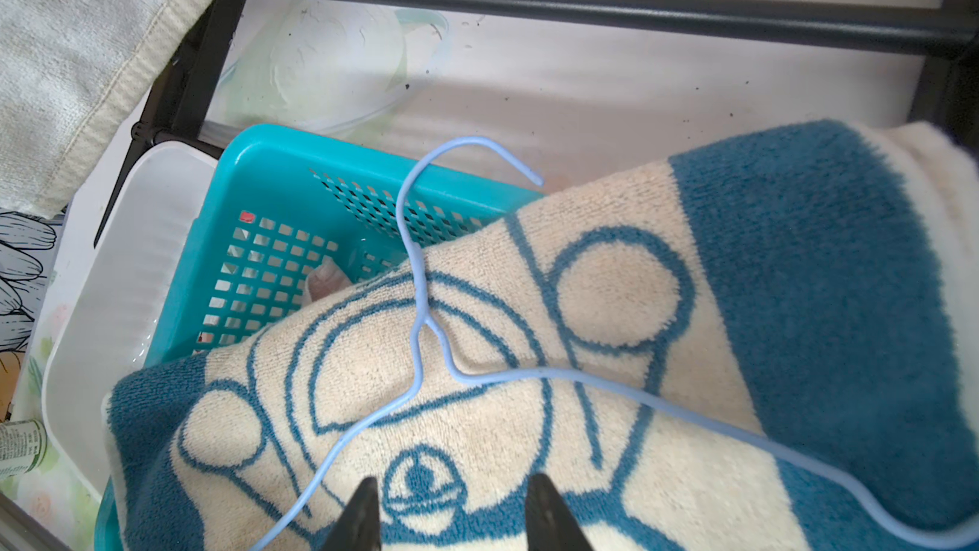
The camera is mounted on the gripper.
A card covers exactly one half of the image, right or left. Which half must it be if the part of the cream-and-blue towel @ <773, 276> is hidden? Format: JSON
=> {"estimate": "right"}
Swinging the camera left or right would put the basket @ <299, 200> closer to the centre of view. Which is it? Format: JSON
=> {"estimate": "left"}
